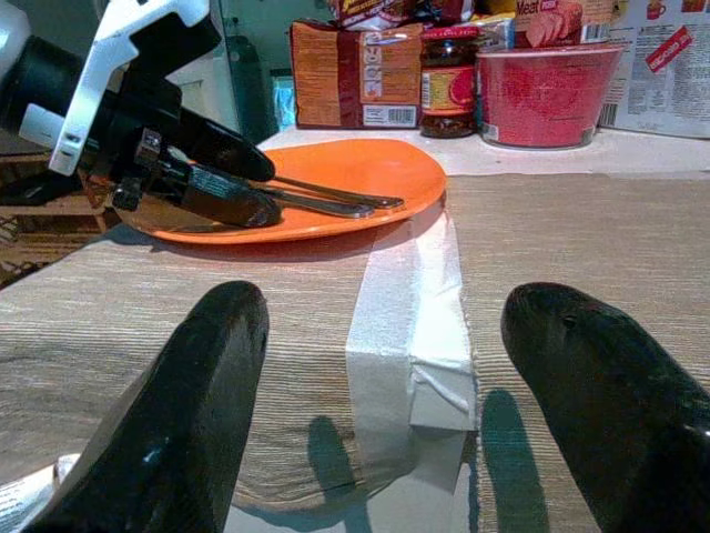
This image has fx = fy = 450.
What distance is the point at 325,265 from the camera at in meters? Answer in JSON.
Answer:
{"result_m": 0.23}
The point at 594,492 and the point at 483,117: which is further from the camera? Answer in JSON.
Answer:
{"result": "point at 483,117"}
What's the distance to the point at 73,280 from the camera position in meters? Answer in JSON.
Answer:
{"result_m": 0.23}
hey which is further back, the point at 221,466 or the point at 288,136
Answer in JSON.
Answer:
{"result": "point at 288,136"}
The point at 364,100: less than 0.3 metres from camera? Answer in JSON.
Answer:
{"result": false}
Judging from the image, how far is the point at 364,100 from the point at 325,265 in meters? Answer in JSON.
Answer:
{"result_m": 0.38}
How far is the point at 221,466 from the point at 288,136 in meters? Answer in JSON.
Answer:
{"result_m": 0.52}
